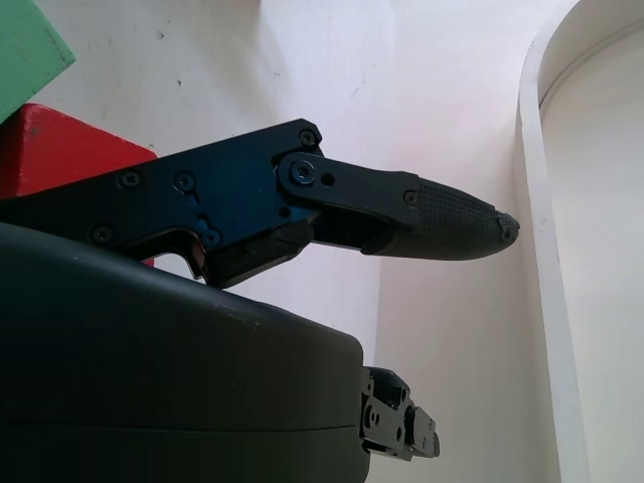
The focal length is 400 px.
> Which would the camera see as farther away: the point at (457, 338) or the green block located at (25, 44)?
the point at (457, 338)
> Out of the point at (493, 274) and the point at (318, 267), which one is the farther away?
the point at (493, 274)
> From the camera, how far is the point at (463, 164)? Round it.
38 in
> Does the point at (521, 105) or the point at (251, 164) sit farther from the camera?
the point at (521, 105)
> i need the depth for the point at (559, 180)
Round it.
34 in
> Not the pixel distance, the real one: how far is the green block located at (25, 44) from the point at (318, 267)? Round it.
13 in
> Measure the point at (251, 164) to the point at (457, 338), straight line. Round it.
31 in
